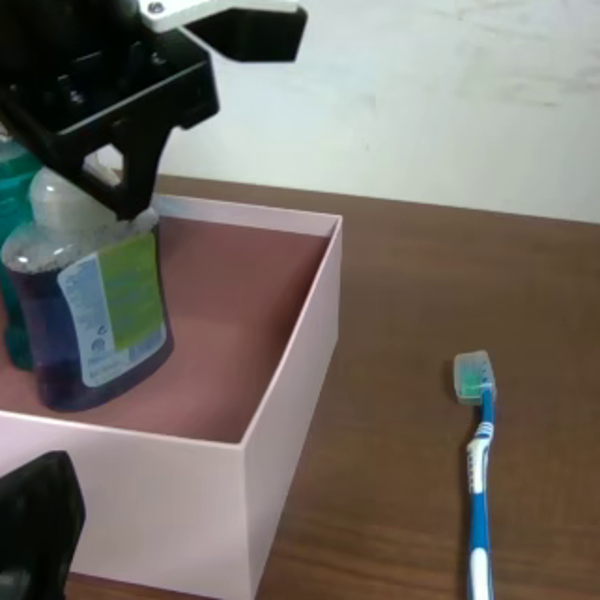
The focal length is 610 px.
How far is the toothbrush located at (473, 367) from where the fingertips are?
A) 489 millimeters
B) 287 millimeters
B
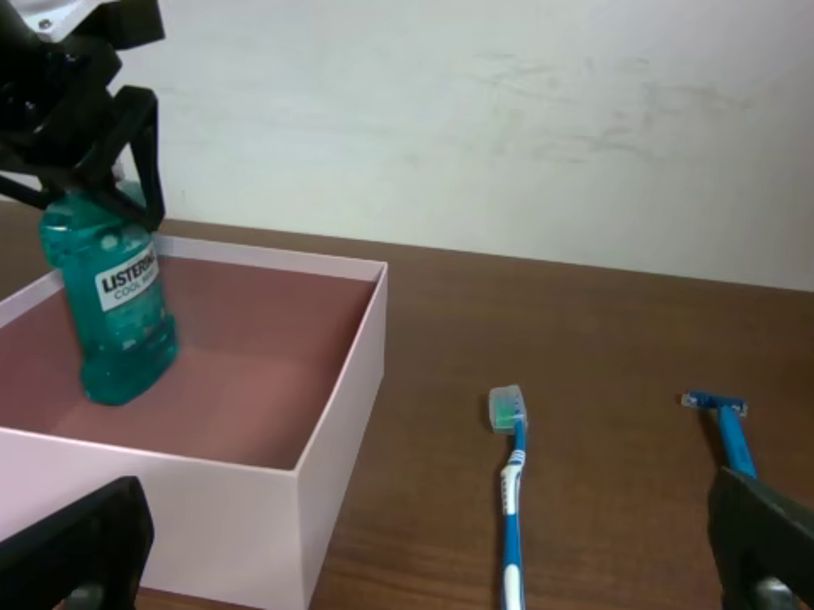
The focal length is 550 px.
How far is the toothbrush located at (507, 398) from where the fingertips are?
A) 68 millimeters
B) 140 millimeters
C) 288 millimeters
C
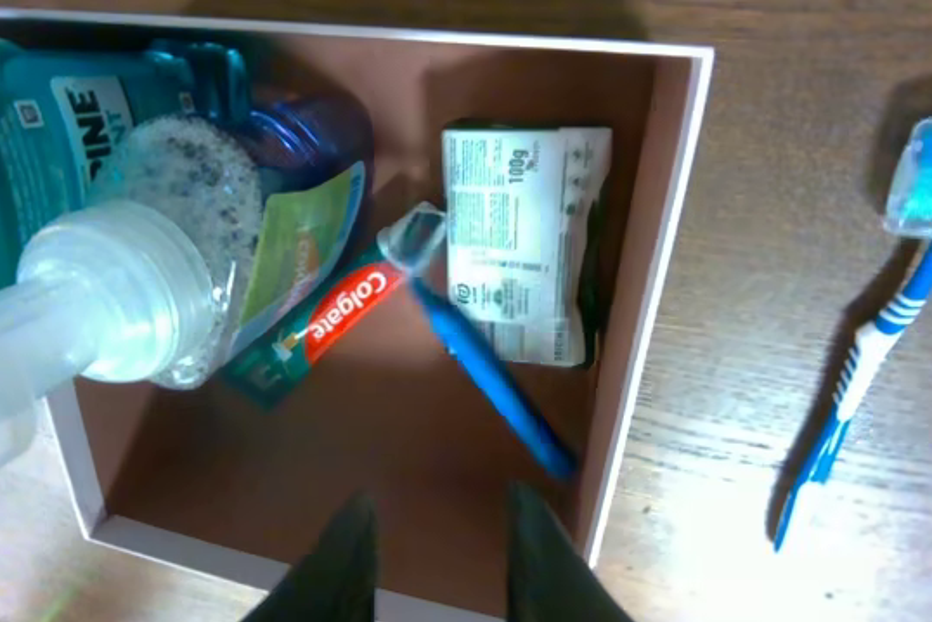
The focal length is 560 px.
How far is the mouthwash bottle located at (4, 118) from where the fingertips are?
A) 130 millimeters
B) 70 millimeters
A
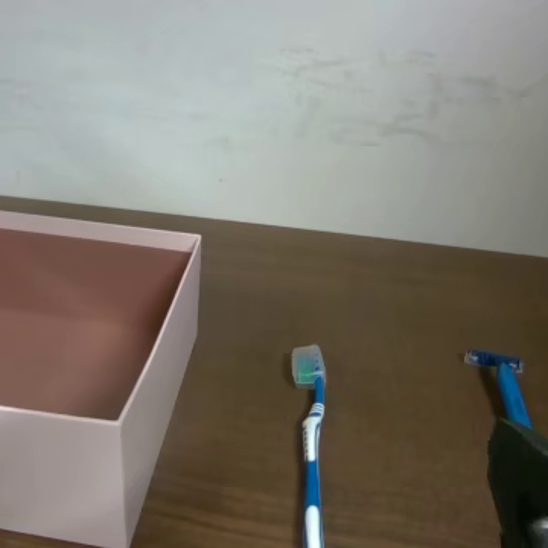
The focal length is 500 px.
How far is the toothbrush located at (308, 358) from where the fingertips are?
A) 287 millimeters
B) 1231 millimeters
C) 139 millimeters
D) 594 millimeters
A
